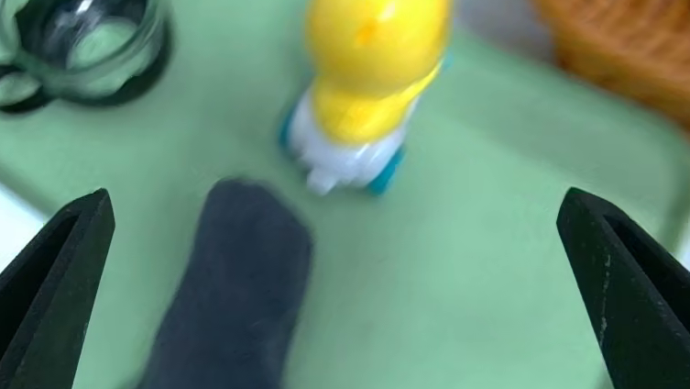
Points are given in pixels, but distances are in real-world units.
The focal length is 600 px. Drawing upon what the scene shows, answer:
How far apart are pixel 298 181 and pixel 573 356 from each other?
15.4 cm

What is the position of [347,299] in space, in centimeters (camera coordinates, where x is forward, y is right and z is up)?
(28.4, 0.1, -5.0)

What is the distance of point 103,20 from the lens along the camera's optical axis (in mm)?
306

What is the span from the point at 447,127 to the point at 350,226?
0.243ft

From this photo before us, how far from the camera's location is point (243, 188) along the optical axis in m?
0.23

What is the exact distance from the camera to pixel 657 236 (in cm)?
30.3

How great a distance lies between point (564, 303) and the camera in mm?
290

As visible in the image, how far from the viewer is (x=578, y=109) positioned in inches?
12.53

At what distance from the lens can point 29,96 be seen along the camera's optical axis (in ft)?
0.99

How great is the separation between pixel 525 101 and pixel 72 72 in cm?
22.3

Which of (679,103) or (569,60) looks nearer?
(679,103)

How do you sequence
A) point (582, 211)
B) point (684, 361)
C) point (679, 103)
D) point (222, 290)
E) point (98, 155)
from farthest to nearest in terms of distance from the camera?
point (98, 155), point (679, 103), point (222, 290), point (582, 211), point (684, 361)

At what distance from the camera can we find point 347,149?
0.875 feet

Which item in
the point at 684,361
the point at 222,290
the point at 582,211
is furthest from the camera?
the point at 222,290

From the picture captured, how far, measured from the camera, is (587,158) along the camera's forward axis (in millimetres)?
316

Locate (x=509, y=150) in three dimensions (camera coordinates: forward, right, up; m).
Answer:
(0.316, 0.082, 0.022)

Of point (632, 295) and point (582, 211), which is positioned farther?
point (582, 211)

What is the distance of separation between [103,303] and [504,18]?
261 millimetres

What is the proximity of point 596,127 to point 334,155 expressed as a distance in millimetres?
142

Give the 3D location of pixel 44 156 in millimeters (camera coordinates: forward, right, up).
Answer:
(296, -156, 20)

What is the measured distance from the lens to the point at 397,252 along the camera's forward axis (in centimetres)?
29.3

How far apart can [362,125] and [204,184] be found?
9.4cm

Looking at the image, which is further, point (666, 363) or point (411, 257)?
point (411, 257)
